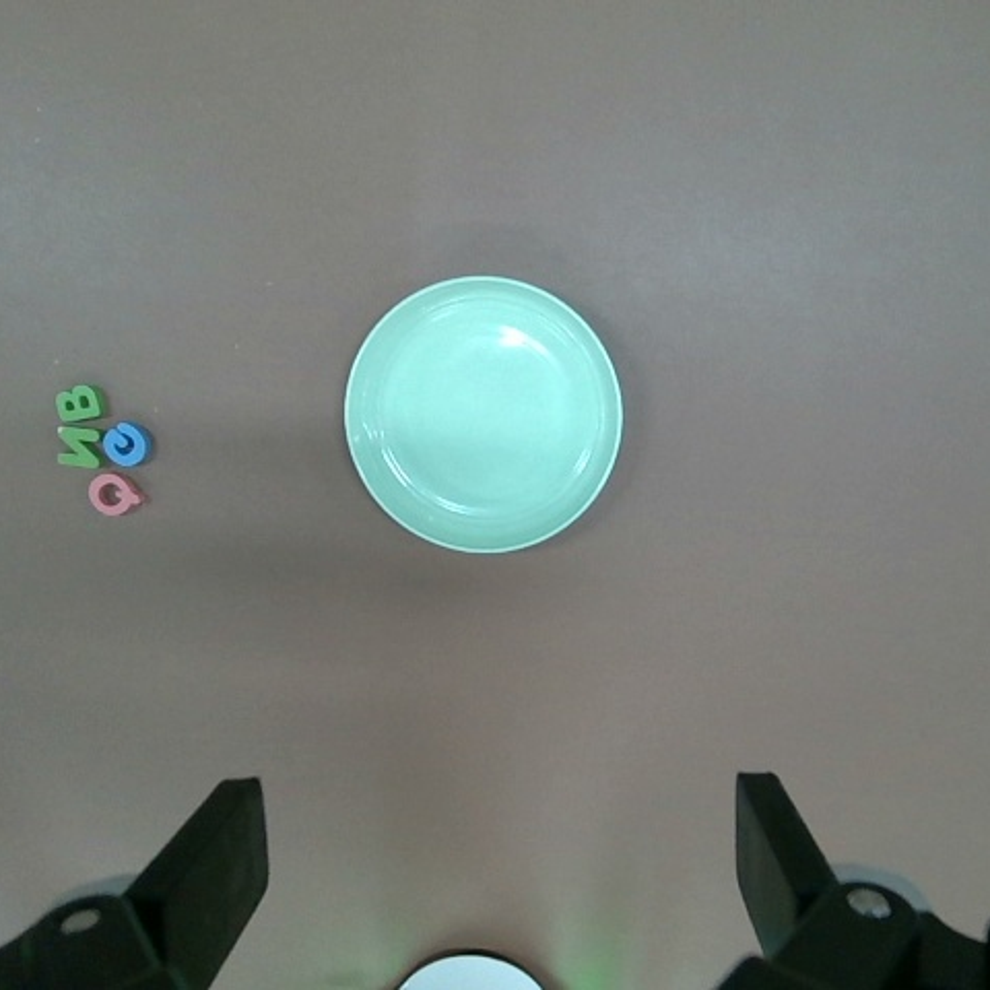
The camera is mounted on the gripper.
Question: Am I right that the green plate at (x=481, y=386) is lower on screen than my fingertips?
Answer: Nope

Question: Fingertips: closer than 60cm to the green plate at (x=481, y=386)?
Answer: Yep

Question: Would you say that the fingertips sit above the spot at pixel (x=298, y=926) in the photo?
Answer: Yep

